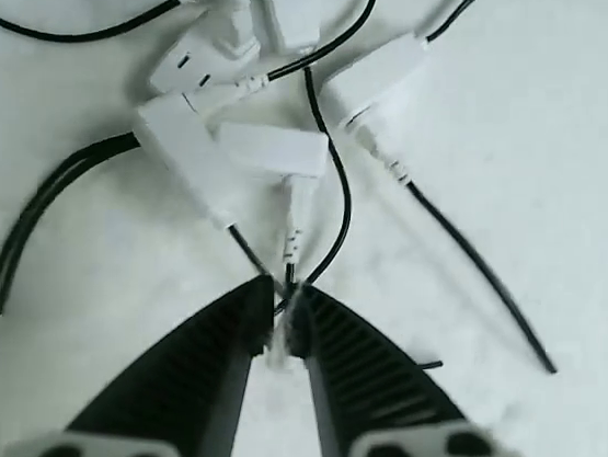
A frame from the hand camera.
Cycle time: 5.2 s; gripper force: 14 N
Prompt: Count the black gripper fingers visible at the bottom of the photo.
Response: Two

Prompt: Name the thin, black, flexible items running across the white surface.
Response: Cables

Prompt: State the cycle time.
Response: 5.2 s

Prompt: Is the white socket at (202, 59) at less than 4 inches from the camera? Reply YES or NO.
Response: NO

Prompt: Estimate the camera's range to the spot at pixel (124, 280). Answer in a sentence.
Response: The camera is separated from the spot at pixel (124, 280) by 9.0 inches.

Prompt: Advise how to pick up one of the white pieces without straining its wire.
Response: Grip the white body, not the wire

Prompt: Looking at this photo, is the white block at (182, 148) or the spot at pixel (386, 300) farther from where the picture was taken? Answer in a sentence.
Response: Between the white block at (182, 148) and the spot at pixel (386, 300), the one lying at greater depth is the spot at pixel (386, 300).

